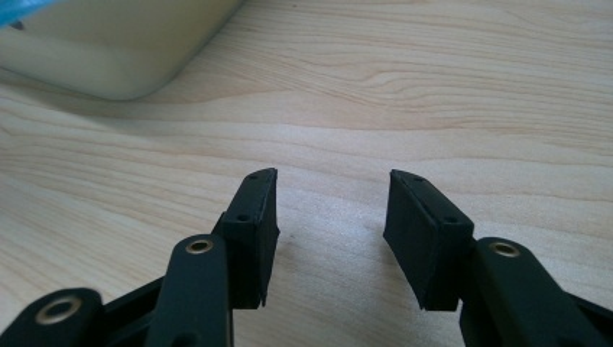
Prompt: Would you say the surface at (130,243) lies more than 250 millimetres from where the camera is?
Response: no

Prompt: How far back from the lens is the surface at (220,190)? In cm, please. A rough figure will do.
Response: 13 centimetres

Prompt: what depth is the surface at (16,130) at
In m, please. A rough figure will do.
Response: 0.15 metres

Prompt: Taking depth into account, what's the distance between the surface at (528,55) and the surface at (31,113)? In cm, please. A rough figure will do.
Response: 26 centimetres

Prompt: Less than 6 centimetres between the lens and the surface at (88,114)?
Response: no

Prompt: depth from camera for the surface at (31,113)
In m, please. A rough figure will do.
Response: 0.16 metres

